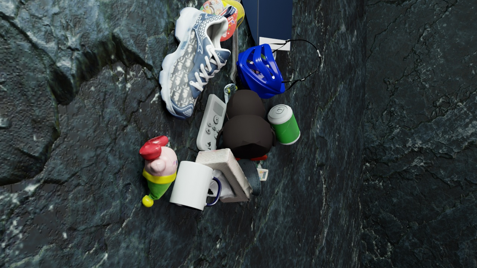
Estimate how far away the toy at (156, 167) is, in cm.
71.1
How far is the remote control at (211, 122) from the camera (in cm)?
89.9
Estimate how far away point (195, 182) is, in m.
0.754
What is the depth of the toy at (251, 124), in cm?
89.5
